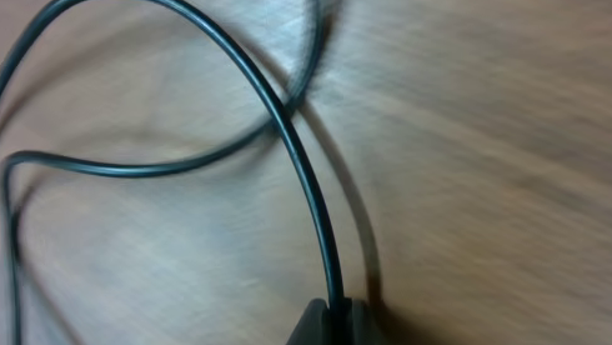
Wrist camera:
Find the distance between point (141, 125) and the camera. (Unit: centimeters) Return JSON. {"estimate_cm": 12}
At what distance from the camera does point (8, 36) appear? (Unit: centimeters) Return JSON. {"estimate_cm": 14}
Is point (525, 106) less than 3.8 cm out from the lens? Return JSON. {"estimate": false}
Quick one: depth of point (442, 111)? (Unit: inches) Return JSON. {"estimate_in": 3}
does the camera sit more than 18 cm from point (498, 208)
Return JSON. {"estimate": false}
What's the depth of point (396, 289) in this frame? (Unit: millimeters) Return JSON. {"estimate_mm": 92}
